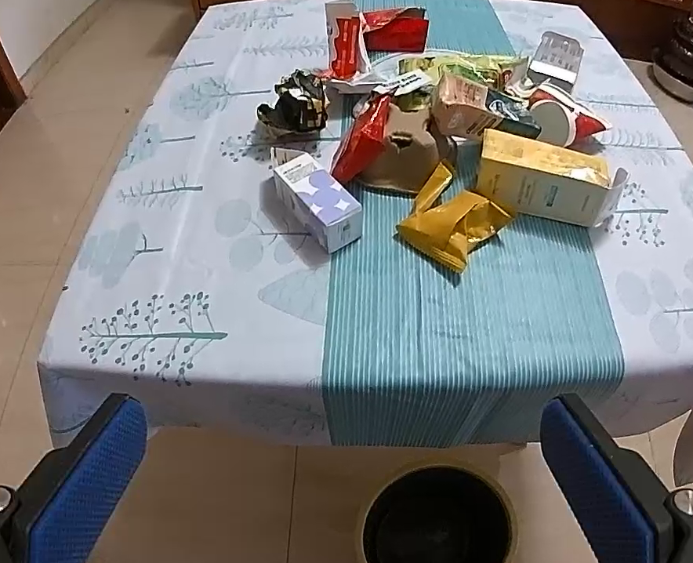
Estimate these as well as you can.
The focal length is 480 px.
**Question:** Which sits in front relative to the camera, the point at column 592, row 215 or the point at column 11, row 173?
**Answer:** The point at column 592, row 215.

**Question:** is the point at column 289, row 417 closer than 16 cm to the camera
**Answer:** No.

**Question:** Am I right that the point at column 70, row 195 is closer to the camera than the point at column 540, row 502, or not?
**Answer:** No.

